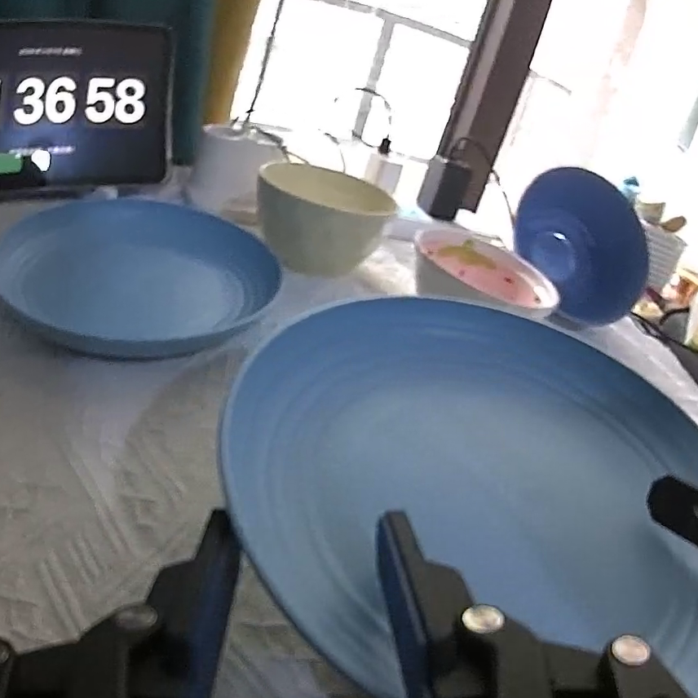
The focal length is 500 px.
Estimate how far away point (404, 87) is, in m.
1.807
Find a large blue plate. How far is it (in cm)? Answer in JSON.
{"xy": [519, 446], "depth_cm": 17.5}
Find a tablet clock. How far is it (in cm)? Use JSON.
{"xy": [21, 104], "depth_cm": 33.5}
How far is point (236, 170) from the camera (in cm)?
44.0
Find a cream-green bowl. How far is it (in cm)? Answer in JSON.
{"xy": [324, 218], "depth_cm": 34.0}
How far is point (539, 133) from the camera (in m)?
1.976
